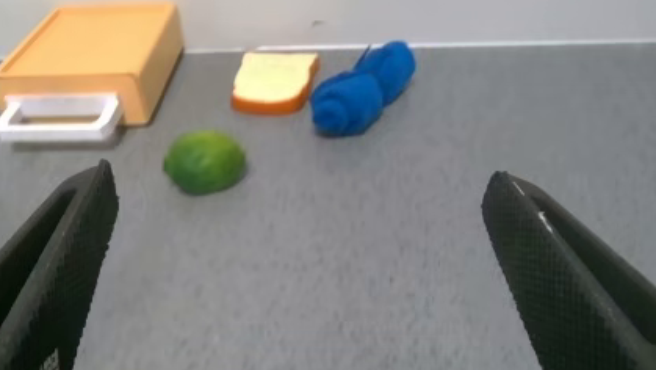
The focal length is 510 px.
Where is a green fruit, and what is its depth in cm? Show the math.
Position in the image: (204, 162)
Endpoints: (165, 162), (245, 162)
Span in the image = 245 - 165 = 80 px
Real span ~ 8.2 cm
Depth = focal length * real span / span in the image = 510 * 8.2 / 80 = 52.3 cm
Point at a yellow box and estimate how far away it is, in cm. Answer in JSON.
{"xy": [99, 47], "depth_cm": 66.5}
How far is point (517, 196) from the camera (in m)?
0.107
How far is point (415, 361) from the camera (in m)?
0.390
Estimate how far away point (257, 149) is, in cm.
60.0
